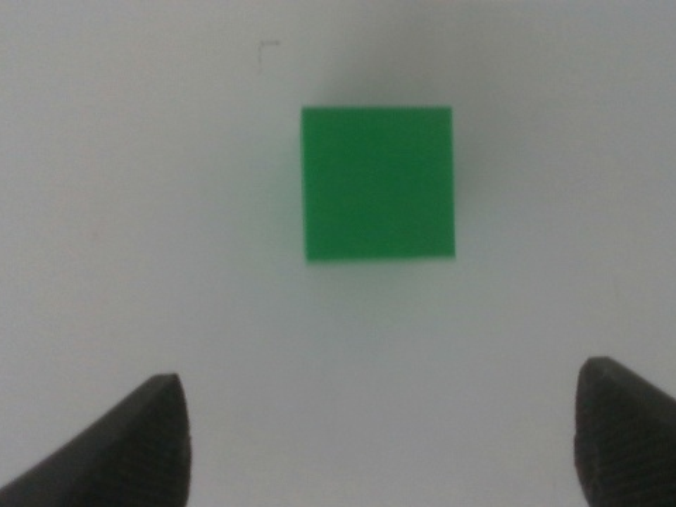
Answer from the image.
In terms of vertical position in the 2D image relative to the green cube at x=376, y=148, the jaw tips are further down.
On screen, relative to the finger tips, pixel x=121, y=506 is lower.
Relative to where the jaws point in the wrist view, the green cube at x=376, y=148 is 0.027 m up.
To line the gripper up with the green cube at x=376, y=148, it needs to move 0.001 m to the left.
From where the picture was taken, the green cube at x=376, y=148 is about 0.201 m away.
